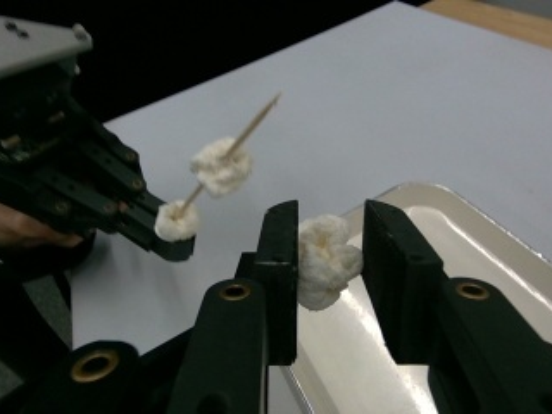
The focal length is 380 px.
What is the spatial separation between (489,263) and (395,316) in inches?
6.88

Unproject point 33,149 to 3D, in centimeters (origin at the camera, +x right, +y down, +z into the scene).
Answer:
(-12.2, -2.9, 19.6)

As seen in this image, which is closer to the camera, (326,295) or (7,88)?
(326,295)

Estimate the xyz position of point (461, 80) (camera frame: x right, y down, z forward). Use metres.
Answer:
(0.186, -0.127, 0.363)

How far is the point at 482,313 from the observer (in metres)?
0.059

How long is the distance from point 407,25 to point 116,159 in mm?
429

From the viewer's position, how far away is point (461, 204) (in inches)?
9.46

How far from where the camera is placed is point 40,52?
0.539ft

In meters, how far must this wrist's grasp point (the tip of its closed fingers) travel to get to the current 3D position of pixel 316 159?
0.227

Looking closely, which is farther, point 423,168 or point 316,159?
point 316,159

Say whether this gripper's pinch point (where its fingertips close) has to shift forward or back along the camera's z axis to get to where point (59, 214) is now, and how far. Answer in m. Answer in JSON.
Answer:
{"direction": "forward", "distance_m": 0.084}

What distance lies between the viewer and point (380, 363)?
0.194 m

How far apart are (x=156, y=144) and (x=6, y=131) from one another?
9.40 inches

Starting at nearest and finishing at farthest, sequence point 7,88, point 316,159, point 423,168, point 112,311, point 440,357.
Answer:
1. point 440,357
2. point 7,88
3. point 112,311
4. point 423,168
5. point 316,159

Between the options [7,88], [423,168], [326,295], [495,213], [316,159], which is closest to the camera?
[326,295]

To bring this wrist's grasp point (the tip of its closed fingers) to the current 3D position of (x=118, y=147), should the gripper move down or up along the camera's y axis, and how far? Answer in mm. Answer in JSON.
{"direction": "up", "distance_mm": 44}

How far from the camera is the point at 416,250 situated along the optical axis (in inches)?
2.96

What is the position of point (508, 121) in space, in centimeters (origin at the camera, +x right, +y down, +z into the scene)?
(19.7, -7.2, 30.4)

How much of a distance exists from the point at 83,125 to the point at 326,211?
0.170 metres

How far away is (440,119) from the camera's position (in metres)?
0.328

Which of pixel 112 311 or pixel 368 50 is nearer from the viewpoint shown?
pixel 112 311

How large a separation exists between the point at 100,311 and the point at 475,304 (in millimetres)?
269

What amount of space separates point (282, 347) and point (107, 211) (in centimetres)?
15.5

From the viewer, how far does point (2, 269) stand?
0.902ft

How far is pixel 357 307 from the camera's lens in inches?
8.65

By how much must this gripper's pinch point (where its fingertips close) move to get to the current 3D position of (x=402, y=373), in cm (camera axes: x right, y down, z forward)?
(4.9, 7.7, 7.6)

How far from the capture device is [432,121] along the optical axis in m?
0.329
